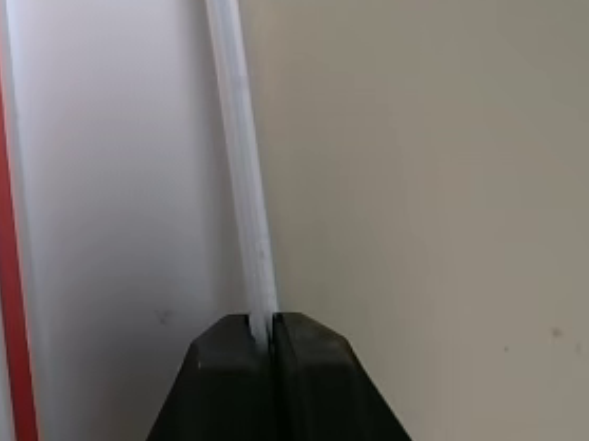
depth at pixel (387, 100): 5.3 inches
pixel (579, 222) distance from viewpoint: 5.1 inches
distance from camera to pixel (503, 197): 5.1 inches
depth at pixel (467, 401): 4.9 inches
